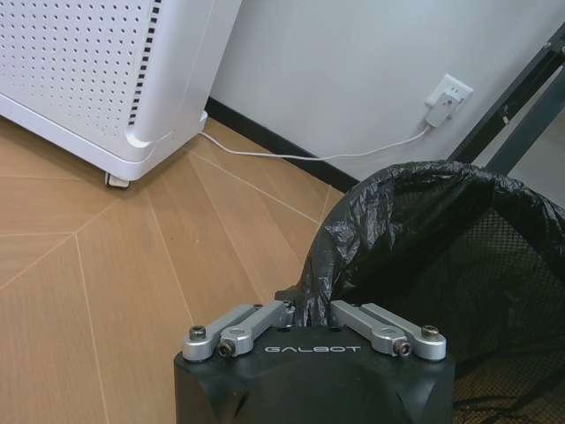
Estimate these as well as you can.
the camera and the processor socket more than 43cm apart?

I can't tell, because I don't see any processor socket.

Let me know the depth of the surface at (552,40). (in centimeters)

Estimated at 69.4cm.

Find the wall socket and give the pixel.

(445,100)

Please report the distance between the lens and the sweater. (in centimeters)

No sweater in view, so I can't say.

